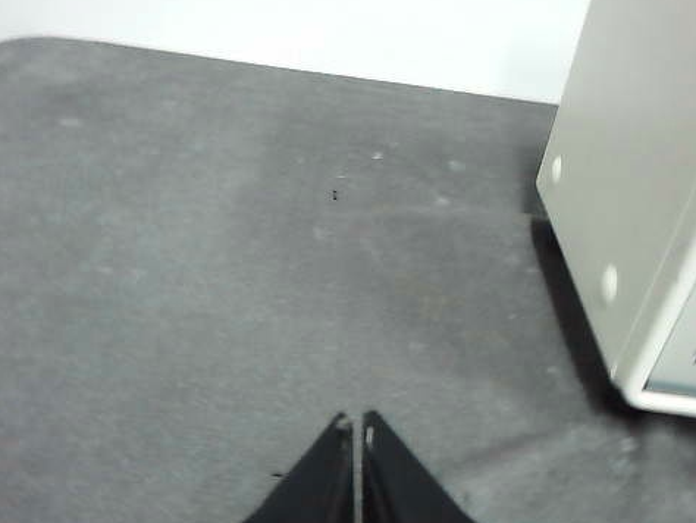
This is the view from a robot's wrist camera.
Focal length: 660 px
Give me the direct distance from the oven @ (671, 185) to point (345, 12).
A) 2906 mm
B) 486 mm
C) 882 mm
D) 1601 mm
B
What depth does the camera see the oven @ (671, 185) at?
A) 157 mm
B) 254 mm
B
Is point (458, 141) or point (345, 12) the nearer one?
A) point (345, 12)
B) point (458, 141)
B
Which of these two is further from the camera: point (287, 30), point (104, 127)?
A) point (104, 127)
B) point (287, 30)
B
